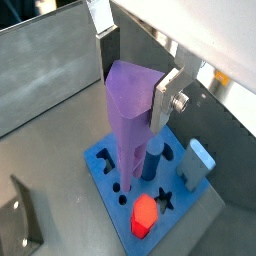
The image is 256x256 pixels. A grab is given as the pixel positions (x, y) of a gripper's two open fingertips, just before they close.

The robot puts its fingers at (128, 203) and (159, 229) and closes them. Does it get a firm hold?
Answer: Yes

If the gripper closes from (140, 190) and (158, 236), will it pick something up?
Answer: Yes

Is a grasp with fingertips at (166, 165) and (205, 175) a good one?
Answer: No

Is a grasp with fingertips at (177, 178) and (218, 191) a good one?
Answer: No

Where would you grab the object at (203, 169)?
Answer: [[177, 158], [215, 168]]

